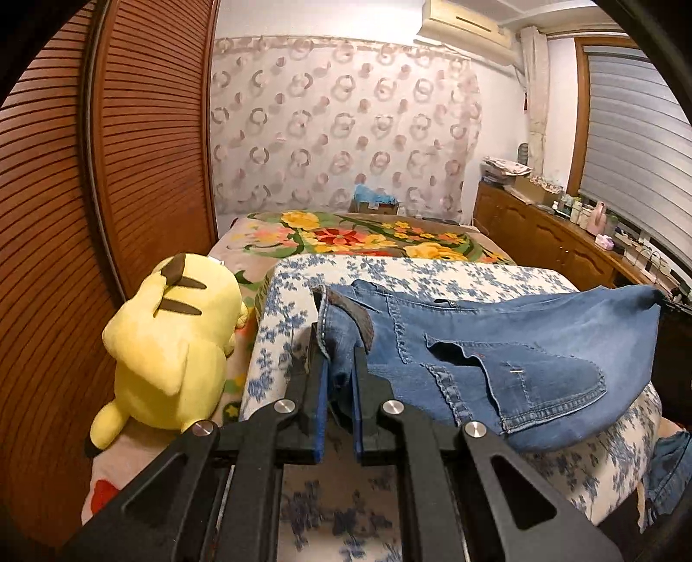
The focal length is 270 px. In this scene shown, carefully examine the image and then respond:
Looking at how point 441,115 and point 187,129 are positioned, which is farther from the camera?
point 441,115

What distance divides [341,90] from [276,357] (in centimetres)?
203.4

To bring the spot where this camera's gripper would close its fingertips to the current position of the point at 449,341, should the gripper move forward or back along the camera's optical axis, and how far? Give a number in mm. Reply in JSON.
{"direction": "forward", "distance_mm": 74}

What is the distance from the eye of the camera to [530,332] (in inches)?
8.49

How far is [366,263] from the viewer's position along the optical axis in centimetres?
44.4

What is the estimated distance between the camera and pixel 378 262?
0.45 m

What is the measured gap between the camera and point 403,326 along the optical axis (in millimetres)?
214

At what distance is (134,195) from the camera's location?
51.2 centimetres

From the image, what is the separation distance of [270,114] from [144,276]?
1.62 meters

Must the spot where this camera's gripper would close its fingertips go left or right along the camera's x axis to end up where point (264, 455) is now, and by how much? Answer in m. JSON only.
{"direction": "left", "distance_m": 0.019}

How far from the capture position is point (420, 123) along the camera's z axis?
1744mm

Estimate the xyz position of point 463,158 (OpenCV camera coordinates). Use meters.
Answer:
(1.032, -1.107, 1.872)

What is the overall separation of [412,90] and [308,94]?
0.81 meters

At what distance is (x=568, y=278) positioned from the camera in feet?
3.82

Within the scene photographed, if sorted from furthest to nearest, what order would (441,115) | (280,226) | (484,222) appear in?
1. (484,222)
2. (441,115)
3. (280,226)

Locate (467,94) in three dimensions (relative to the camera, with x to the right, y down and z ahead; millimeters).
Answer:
(1050, -1622, 1576)

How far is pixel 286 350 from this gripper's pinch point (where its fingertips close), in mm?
160

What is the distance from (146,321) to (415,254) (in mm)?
990

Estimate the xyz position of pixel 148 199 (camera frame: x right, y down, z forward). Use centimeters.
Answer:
(-54.5, -25.6, 57.9)

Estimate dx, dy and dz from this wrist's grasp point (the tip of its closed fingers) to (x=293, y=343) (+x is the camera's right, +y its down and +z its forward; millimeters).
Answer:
(-52, 24, 158)

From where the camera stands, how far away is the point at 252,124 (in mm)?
1635

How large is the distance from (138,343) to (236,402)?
222mm

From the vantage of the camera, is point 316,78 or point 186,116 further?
point 316,78

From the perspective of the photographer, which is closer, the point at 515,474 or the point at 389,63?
the point at 515,474

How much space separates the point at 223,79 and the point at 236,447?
224.9 centimetres

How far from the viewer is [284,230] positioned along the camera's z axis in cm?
116.3

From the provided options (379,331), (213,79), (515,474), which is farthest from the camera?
(213,79)
